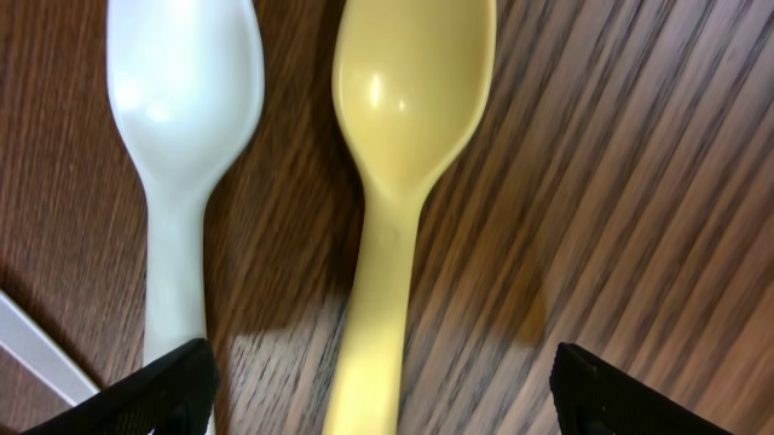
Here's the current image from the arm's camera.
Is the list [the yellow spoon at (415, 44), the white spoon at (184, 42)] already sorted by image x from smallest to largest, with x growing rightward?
no
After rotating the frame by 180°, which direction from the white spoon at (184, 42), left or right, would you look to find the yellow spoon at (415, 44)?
left
